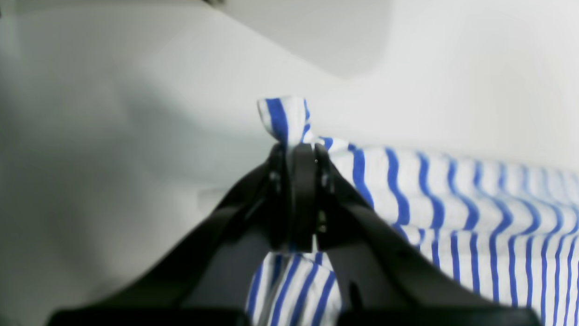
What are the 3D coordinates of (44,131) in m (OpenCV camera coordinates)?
(-0.215, -0.028, 0.225)

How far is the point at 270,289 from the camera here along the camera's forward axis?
0.195 metres

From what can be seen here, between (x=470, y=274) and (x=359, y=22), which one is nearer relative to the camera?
(x=470, y=274)

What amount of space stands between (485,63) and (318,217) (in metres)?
0.294

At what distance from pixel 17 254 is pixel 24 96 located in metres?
0.138

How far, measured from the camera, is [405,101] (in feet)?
0.816

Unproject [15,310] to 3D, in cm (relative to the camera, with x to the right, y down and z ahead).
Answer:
(-20.7, 11.2, 18.9)

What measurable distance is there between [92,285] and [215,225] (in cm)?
19.9

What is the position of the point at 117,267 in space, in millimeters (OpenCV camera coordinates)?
(-136, 83, 202)

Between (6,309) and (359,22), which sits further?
(359,22)

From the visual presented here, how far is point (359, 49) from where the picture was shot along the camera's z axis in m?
0.261

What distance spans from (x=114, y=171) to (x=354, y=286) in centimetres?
22.6

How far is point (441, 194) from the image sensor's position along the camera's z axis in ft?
0.698

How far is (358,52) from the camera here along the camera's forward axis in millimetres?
260

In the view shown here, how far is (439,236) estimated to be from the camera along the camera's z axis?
19.9cm

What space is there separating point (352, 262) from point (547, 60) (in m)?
0.369

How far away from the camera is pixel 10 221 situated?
0.668 feet

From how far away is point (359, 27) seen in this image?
0.878 feet

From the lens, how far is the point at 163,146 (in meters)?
0.228

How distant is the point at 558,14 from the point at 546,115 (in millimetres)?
149
